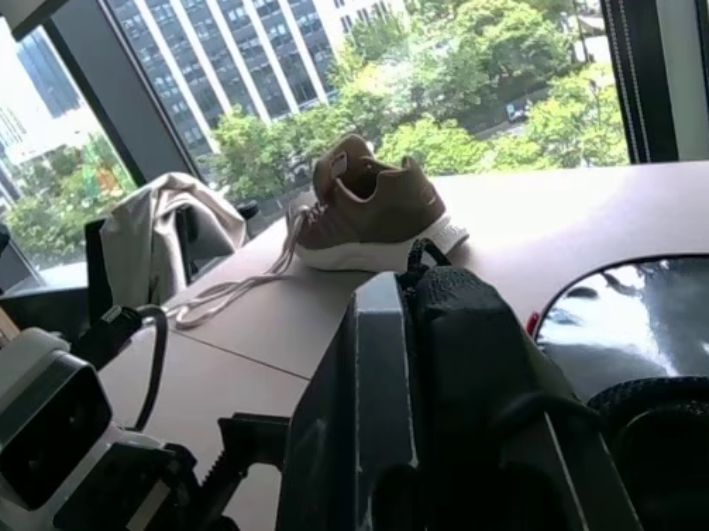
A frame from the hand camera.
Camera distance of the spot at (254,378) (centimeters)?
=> ~54.5cm
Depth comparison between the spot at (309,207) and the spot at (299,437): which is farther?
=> the spot at (309,207)
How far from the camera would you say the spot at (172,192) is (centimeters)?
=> ~93.4cm
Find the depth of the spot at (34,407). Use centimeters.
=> ~18.1cm
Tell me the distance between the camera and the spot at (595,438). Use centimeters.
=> ~6.1cm
